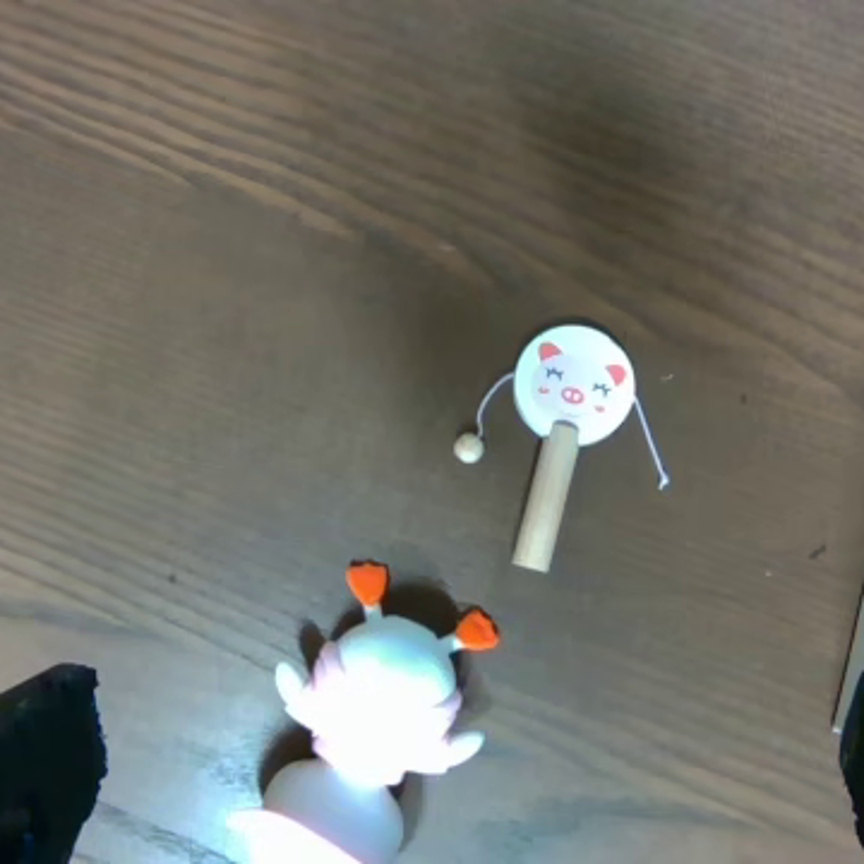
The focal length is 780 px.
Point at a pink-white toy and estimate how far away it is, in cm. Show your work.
Pixel: (378, 697)
Endpoints: (286, 703), (467, 759)
Size in pixels = sqrt((467 - 286)^2 + (759 - 703)^2) = 189 px
True size ≈ 6.9 cm
Distance = focal length * true size / size in pixels = 780 * 6.9 / 189 = 28.5 cm
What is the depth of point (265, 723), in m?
0.308
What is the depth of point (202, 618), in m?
0.312
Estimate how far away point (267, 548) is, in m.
0.316
